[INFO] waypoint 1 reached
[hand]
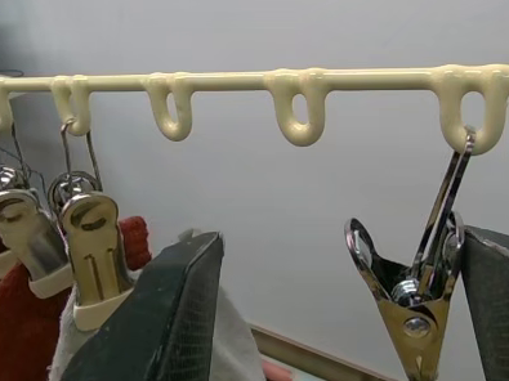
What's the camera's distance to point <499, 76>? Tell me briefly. 10.4cm.
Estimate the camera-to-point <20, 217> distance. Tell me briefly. Around 19.8cm.
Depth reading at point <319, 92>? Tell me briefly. The depth is 12.6cm.
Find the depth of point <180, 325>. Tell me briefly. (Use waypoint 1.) Roughly 7.2cm from the viewpoint.
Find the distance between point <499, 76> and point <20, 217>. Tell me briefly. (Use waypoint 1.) Close to 17.3cm.
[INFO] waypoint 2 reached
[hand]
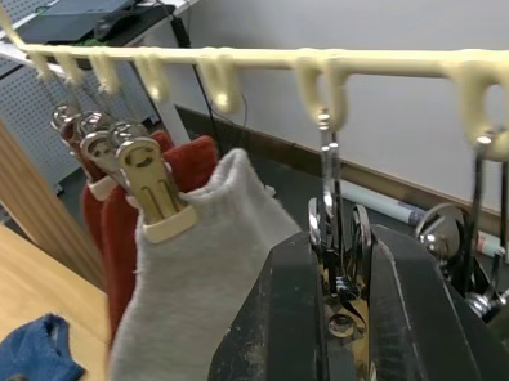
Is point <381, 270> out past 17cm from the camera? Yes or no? No.
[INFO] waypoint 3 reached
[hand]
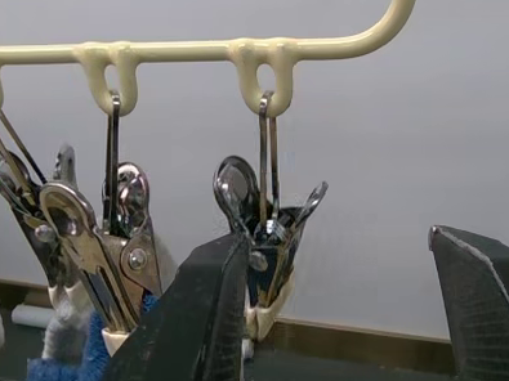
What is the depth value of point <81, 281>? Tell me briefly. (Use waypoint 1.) Somewhere near 19.4cm.
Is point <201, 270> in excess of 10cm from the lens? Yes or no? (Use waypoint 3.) No.
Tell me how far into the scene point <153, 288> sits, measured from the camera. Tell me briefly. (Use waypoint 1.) 7.8cm.
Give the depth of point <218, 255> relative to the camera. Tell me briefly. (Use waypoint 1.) It's about 10.1cm away.
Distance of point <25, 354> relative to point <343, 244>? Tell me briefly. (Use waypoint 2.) Approximately 42.4cm.
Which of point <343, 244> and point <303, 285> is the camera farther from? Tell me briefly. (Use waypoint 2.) I think point <343, 244>.
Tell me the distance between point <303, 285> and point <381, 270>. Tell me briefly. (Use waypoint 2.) Approximately 1.6cm.
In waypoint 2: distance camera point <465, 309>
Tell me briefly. Maybe 6.9cm.
